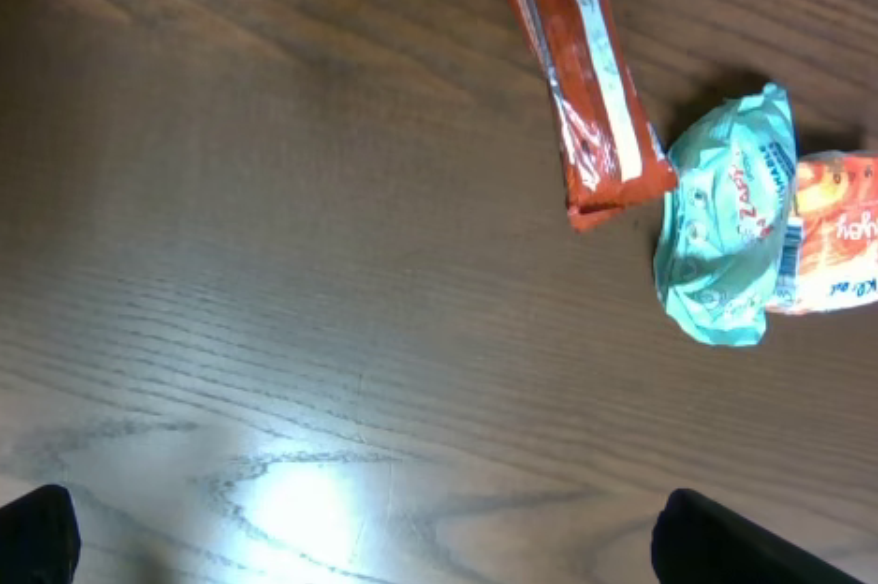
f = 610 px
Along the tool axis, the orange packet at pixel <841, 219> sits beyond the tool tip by 19.4 cm.
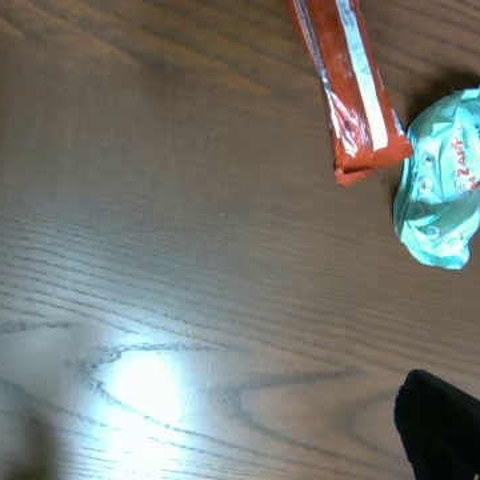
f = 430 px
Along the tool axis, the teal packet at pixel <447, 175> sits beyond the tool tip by 19.5 cm.
